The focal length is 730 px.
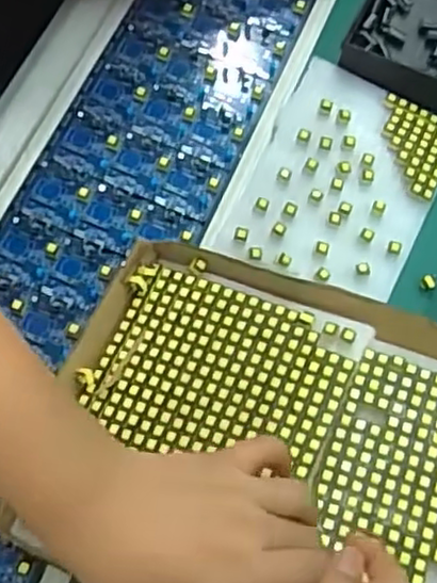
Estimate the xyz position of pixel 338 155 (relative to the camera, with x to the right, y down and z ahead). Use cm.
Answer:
(9.2, -10.5, 54.8)

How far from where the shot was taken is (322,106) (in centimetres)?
56.2

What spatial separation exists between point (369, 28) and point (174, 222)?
232 millimetres

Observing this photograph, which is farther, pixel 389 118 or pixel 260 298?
pixel 389 118

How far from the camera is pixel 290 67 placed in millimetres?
597

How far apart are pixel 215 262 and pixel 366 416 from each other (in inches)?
5.69

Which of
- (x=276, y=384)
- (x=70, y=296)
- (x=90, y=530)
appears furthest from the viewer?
(x=70, y=296)

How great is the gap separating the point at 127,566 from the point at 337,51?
414mm

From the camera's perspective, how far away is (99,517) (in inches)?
14.00

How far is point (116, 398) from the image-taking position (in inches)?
18.96

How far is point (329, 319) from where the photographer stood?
473 millimetres

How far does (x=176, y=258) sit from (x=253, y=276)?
5.8cm

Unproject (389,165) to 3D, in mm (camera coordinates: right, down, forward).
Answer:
(132, -97, 547)

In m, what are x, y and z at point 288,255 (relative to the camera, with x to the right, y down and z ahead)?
(0.051, -0.027, 0.525)

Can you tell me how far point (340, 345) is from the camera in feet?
1.514

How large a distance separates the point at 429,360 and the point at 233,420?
0.434ft

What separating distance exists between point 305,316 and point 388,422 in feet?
0.282

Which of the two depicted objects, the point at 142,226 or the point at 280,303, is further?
the point at 142,226

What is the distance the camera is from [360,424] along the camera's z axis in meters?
0.455

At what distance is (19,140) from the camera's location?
0.574m

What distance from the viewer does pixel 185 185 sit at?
0.567 m

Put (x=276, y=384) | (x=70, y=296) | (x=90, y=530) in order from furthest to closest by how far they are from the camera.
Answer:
(x=70, y=296) > (x=276, y=384) > (x=90, y=530)

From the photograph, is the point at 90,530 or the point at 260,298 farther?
the point at 260,298
